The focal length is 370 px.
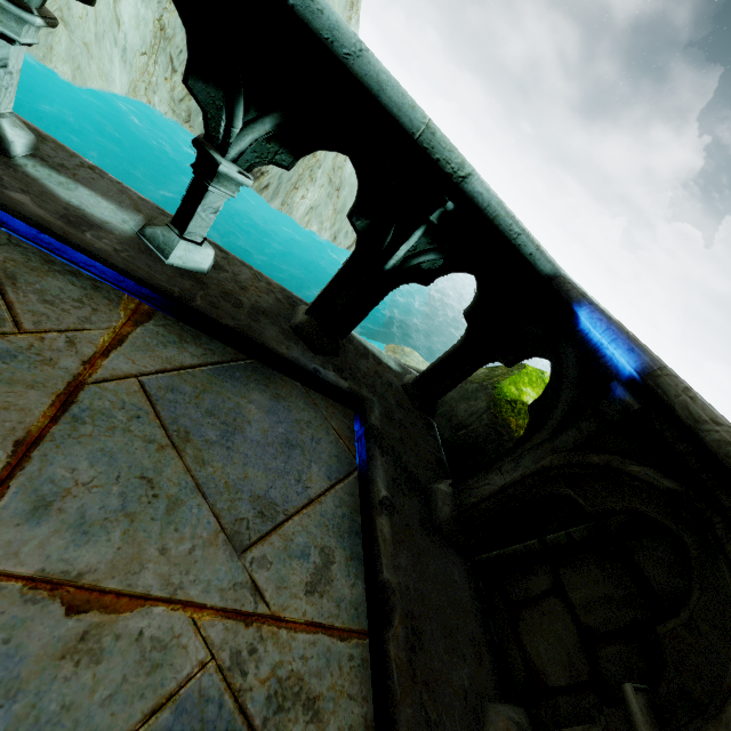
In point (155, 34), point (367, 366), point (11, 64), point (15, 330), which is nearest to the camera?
point (15, 330)

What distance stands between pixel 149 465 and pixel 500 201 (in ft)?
6.25

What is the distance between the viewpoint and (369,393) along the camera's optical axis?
7.79ft

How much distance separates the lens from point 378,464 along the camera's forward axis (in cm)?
197

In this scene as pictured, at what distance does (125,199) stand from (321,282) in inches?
852

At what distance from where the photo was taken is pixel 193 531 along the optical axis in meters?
1.25

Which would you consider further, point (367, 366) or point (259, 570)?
point (367, 366)

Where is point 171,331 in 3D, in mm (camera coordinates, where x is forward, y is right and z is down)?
(1755, -930, -162)

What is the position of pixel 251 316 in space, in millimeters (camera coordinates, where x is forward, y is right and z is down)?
(2043, -635, -271)

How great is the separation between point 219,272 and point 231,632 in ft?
5.68

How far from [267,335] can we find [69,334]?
869mm

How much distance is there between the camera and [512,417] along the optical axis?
8.41ft

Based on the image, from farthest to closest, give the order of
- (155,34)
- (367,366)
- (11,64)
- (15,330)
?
(155,34) → (367,366) → (11,64) → (15,330)

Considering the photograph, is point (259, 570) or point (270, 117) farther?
point (270, 117)

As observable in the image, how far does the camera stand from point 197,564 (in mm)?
1195

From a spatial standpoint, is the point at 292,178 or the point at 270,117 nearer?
the point at 270,117

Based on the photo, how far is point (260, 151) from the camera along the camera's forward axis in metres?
1.70

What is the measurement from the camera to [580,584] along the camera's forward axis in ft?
5.16

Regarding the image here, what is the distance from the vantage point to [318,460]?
73.2 inches

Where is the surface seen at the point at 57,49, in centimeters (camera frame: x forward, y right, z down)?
(1318, -1110, -1139)

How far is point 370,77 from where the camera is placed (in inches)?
56.2

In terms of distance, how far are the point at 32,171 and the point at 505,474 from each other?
104 inches

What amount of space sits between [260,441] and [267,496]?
0.26 metres
